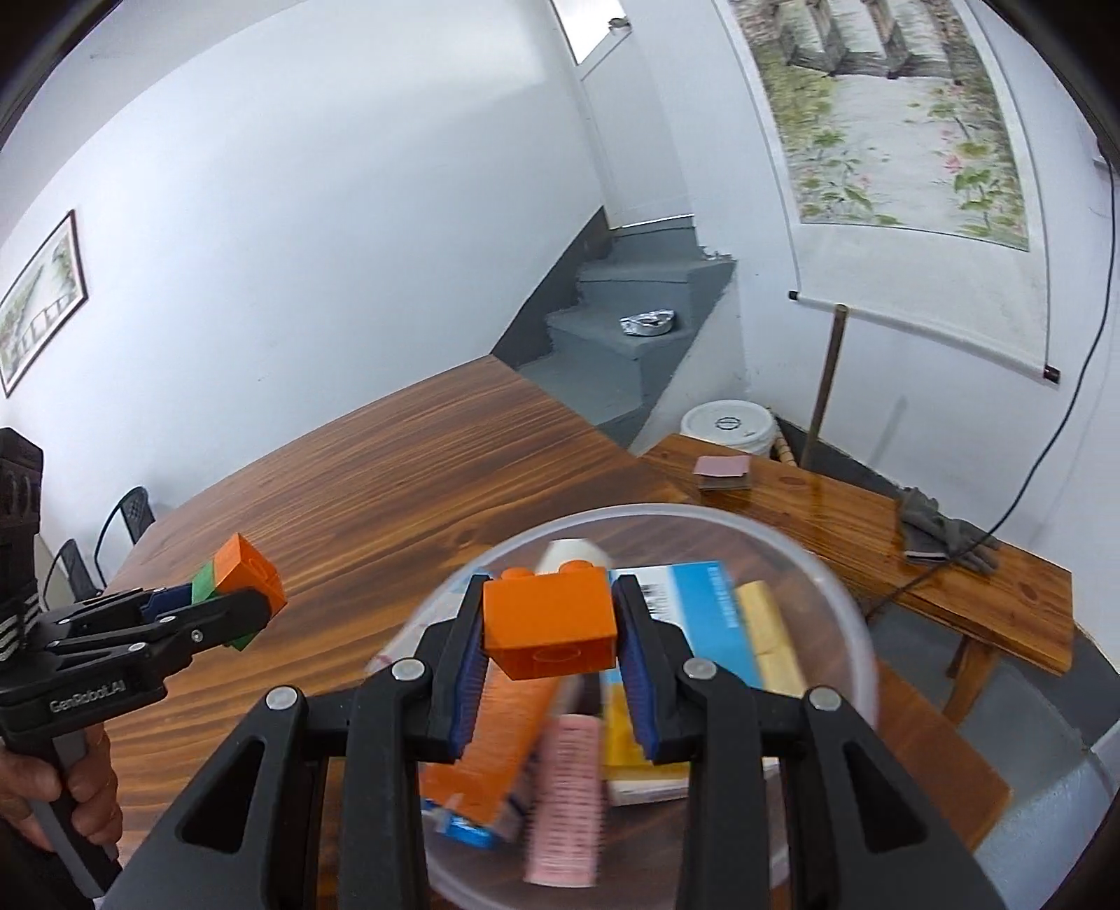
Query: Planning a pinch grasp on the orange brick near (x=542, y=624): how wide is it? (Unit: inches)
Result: 1.2
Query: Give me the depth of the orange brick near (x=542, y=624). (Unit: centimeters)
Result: 9.3
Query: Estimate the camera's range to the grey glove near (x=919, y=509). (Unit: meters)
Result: 0.508
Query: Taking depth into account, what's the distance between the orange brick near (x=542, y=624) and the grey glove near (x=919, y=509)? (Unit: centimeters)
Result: 72.5
